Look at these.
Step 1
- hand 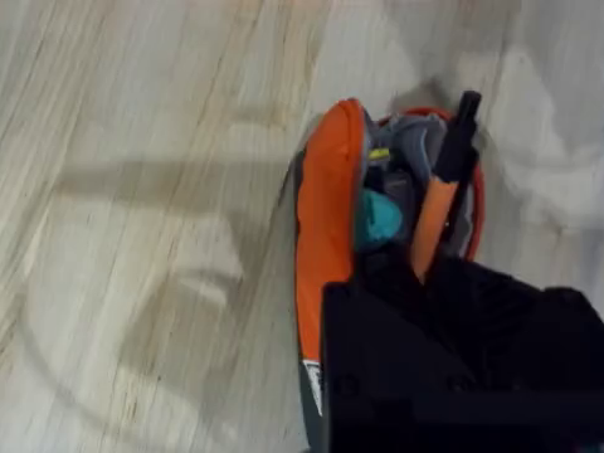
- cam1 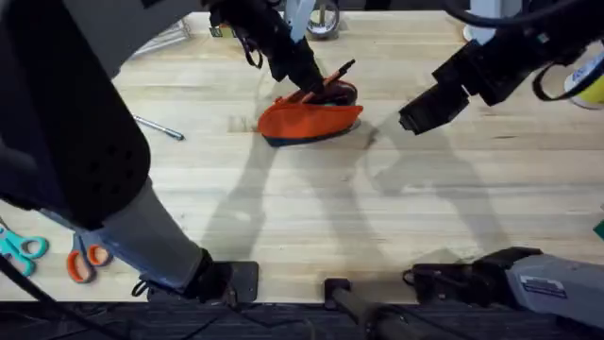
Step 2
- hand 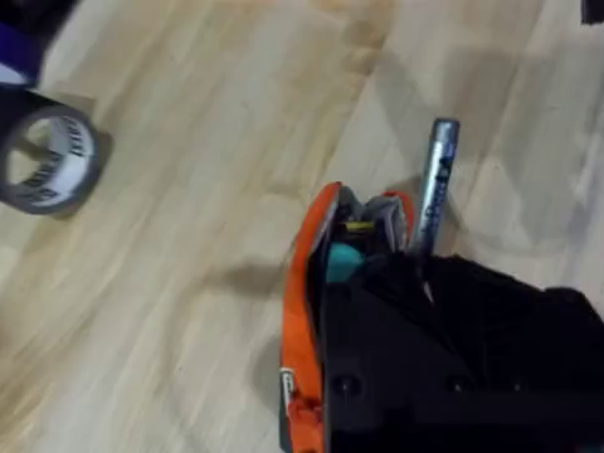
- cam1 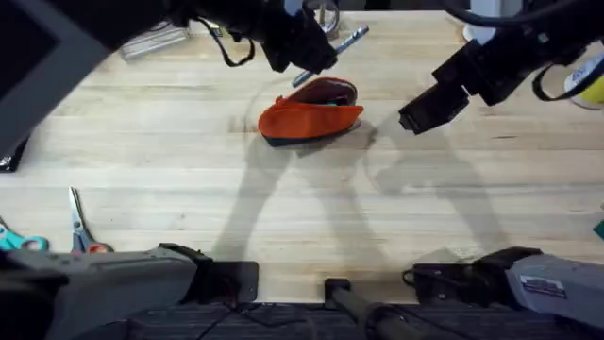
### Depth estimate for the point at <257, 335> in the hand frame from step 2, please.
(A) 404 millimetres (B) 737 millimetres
A

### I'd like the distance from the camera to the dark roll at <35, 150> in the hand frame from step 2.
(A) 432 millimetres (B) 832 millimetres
A

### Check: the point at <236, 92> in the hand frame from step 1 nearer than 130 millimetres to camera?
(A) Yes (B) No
B

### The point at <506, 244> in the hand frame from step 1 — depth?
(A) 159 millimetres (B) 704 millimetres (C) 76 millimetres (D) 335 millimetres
D

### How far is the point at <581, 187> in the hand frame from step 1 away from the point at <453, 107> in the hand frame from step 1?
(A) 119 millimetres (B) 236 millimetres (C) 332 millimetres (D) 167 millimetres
A

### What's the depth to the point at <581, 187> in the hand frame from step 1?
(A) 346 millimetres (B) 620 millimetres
A

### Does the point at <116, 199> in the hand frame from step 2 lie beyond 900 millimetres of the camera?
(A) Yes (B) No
B

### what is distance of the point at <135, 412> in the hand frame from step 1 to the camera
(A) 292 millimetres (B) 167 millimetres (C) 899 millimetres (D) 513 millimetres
A

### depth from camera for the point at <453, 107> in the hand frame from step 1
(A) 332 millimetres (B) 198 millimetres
A

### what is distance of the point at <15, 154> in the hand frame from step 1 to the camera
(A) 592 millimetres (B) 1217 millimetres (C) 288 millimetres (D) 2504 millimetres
C

